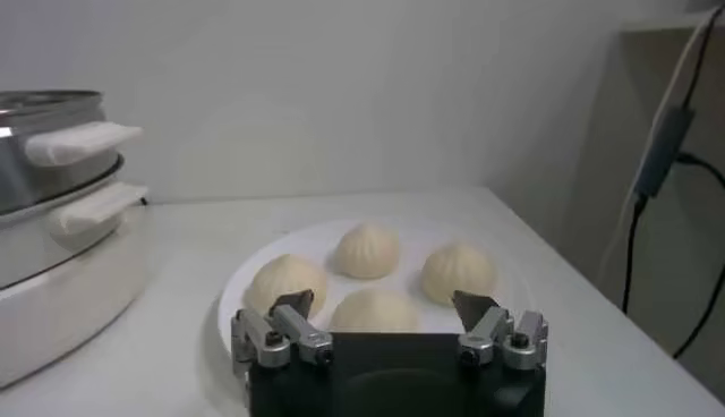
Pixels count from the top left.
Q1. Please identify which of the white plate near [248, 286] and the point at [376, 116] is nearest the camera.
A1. Looks like the white plate near [248, 286].

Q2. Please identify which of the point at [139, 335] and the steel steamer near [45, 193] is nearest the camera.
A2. Looks like the steel steamer near [45, 193].

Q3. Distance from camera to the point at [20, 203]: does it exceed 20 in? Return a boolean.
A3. False

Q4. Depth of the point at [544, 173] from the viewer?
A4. 69.8 cm, roughly.

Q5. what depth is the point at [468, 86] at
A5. 62.3 cm or so.

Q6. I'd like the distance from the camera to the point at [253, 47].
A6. The camera is 58.2 cm from the point at [253, 47].

